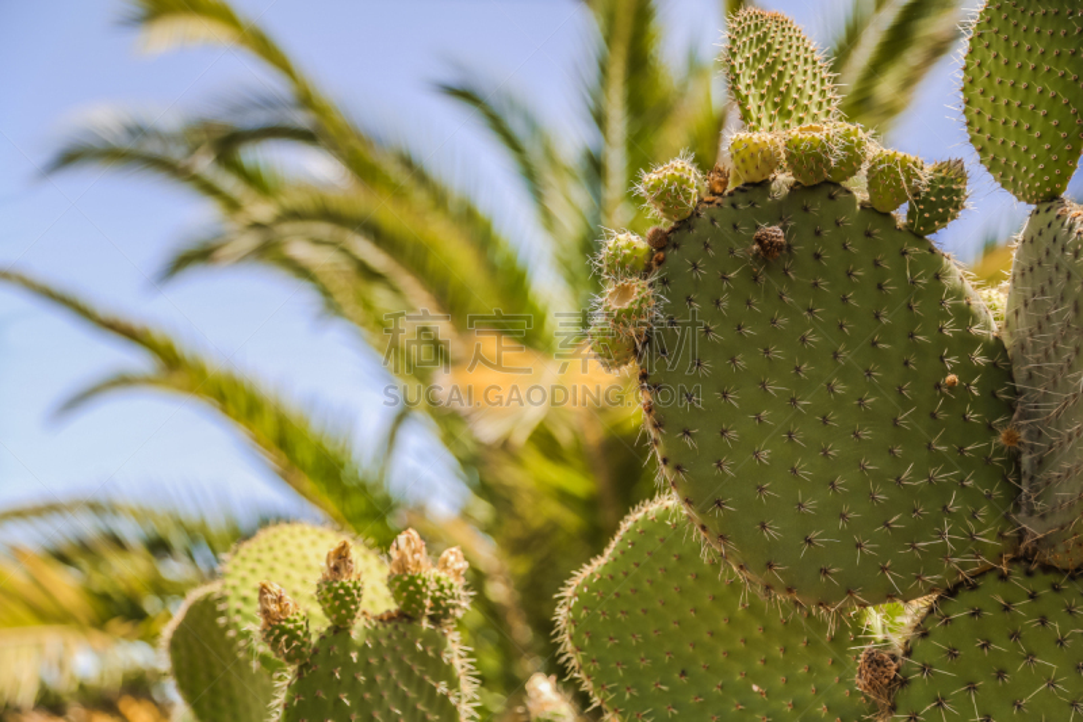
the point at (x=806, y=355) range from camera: 67.9cm
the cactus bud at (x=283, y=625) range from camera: 71.2cm
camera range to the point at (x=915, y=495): 63.9cm
